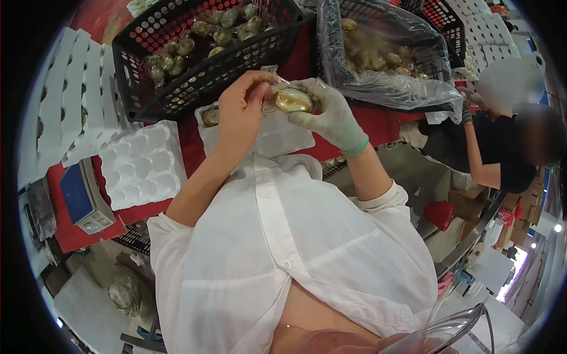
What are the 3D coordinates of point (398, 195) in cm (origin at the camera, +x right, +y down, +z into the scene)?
(20.7, 3.1, 33.2)

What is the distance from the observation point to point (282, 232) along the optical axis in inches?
7.80

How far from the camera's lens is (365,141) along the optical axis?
0.271 metres

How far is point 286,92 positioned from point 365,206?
10.36 inches

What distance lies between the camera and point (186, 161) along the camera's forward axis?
53.2 cm

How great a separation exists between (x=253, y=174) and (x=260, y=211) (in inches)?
4.03

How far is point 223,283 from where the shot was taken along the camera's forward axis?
160mm

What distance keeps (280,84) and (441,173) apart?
7.781ft

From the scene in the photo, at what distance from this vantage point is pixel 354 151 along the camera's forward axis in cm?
27.9

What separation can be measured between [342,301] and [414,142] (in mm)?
811

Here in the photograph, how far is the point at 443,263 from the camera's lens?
1005 mm

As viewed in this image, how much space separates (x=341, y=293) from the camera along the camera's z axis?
0.489ft

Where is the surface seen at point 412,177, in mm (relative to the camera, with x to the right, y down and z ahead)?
(1173, -27, 1605)

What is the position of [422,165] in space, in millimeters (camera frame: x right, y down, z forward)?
(1317, -156, 1590)

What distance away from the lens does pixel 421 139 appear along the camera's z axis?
27.08 inches

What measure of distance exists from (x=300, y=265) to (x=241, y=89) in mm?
222

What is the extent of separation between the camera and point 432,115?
2.001 ft
